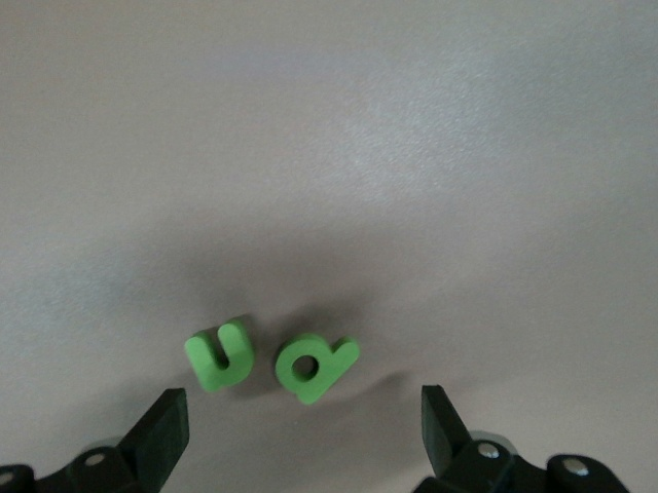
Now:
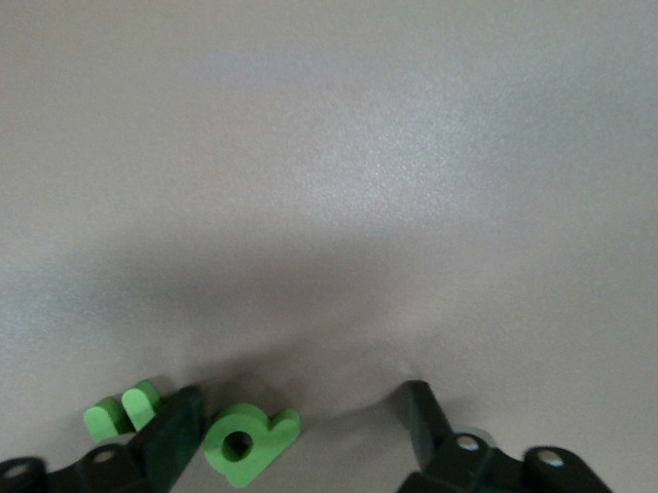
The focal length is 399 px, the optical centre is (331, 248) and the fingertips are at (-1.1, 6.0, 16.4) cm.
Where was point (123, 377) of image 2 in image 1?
[211, 318]
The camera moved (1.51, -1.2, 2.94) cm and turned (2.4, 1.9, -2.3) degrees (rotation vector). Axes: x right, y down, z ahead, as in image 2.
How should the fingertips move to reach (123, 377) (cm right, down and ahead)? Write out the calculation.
Match in image 1: (211, 318)
Lens distortion: small
Without the rotation = (211, 318) rotated by (-2.4, -1.9, 2.3) degrees = (192, 331)
Parallax in x = 192 - 123 = 69 px
Pixels from centre = 192 - 331 = -139 px
Depth = (focal length * move right - pixels from centre * move ahead) / parallax = (399 * 1.51 - (-139) * 2.94) / 69 = (602.49 - (-408.66)) / 69 = 1011.15 / 69 = 14.7 cm
Right of the camera = (x - centre x) * depth / focal length = (123 - 331) * 14.7 / 399 = -7.7 cm
Down from the camera = (y - centre y) * depth / focal length = (377 - 248) * 14.7 / 399 = 4.8 cm
From the fingertips = (right, down, depth) - fingertips = (-7.7, 4.8, 14.7) - (-1.1, 6.0, 16.4) = (-6.6, -1.2, -1.7) cm
Would closing now pinch that exact spot? no
